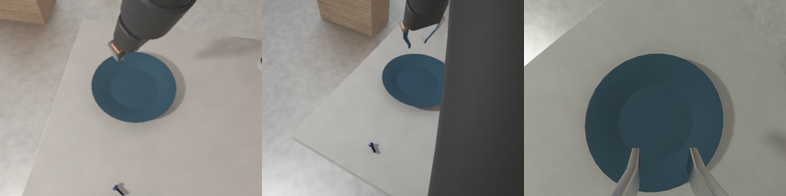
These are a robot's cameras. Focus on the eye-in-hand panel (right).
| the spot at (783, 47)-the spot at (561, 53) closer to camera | the spot at (561, 53) |
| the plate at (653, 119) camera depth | 10.5 inches |
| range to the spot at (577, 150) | 9.9 inches |
